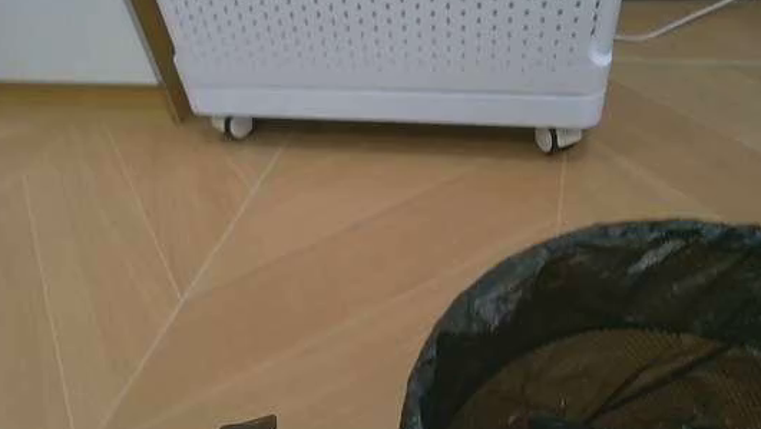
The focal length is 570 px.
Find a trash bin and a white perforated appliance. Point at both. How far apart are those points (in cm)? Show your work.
Trash bin: at (680, 333), depth ≈ 28.3 cm
White perforated appliance: at (479, 35), depth ≈ 61.7 cm
Gap across the image ≈ 31.1 cm
Depth gap = 61.7 − 28.3 = 33.4 cm
Total distance = √(gap across the image² + depth gap²) = √(31.1² + 33.4²) = 45.6 cm
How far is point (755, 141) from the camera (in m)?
0.713
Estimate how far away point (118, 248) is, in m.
0.704
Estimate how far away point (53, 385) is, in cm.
57.1
